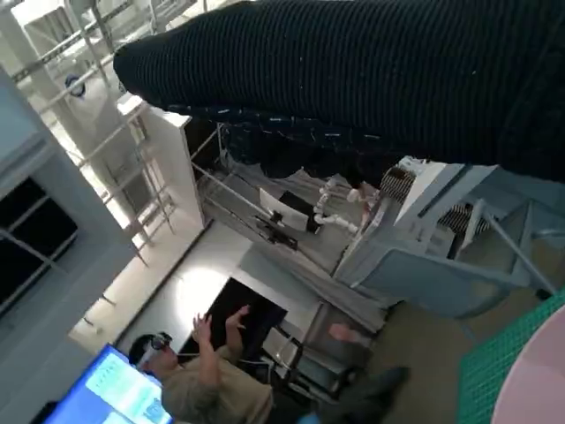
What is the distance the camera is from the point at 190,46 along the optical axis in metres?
0.078

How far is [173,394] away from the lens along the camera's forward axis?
1.532m

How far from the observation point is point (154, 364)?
1.640 metres

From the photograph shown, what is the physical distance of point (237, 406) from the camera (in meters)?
1.536

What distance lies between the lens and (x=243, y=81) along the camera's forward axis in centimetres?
7.5

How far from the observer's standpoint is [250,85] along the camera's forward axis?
75 millimetres

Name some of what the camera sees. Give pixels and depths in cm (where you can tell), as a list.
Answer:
- person [204, 381]: 149.1 cm
- glove [371, 79]
